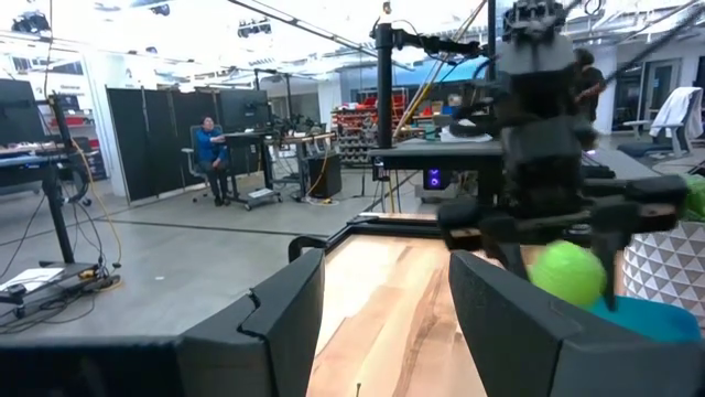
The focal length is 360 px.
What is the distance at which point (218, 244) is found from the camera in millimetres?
2978

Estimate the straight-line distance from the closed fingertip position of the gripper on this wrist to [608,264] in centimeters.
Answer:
21.9

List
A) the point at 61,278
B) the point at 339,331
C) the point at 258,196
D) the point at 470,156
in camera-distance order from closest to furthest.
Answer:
the point at 339,331
the point at 470,156
the point at 61,278
the point at 258,196

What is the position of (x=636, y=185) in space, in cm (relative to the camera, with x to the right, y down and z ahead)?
(21.2, -1.2, 26.7)

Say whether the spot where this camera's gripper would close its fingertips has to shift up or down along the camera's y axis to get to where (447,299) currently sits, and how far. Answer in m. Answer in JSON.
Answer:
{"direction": "down", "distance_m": 0.098}

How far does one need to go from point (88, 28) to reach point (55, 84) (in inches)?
31.00

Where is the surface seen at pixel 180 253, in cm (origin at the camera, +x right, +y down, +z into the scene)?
(-142.4, 41.5, 288.1)

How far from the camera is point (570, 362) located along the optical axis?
55 mm

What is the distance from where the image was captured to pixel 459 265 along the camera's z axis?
9.7cm

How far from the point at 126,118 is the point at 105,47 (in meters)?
0.99

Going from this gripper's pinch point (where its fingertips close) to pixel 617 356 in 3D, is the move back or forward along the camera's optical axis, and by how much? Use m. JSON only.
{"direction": "back", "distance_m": 0.063}

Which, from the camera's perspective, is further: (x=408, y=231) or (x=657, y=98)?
(x=657, y=98)

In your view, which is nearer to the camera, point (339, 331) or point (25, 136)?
point (339, 331)

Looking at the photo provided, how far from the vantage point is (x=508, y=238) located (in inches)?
11.04

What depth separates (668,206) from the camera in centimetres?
26.8

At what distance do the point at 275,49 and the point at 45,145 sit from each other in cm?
339.1

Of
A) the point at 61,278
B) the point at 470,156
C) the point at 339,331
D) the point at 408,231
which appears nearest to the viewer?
the point at 339,331

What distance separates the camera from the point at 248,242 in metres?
2.97

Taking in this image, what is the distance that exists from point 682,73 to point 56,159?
6341mm

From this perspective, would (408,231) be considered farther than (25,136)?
No

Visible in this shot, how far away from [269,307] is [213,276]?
2607 millimetres

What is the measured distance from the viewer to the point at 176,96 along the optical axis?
4.69m

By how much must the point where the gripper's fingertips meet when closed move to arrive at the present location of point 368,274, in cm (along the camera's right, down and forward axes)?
(0.8, 8.3, 39.7)

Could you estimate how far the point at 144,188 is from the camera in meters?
4.54

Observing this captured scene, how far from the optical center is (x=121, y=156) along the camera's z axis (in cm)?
430.9

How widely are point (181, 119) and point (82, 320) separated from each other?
334.5cm

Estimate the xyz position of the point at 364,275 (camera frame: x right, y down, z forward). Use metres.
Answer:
(0.012, 0.103, 0.504)
